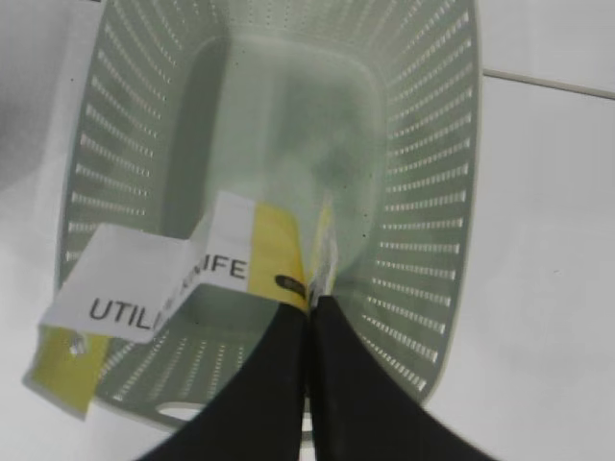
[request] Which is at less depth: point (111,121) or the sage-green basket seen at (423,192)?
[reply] Point (111,121).
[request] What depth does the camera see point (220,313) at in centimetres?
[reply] 26.7 centimeters.
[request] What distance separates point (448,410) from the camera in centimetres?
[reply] 27.5 centimeters.
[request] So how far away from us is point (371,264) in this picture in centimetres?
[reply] 27.6 centimeters.
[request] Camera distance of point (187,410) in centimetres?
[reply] 18.6 centimeters.
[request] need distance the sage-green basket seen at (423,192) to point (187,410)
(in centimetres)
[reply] 14.7 centimeters.
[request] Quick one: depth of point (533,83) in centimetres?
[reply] 29.9 centimeters.
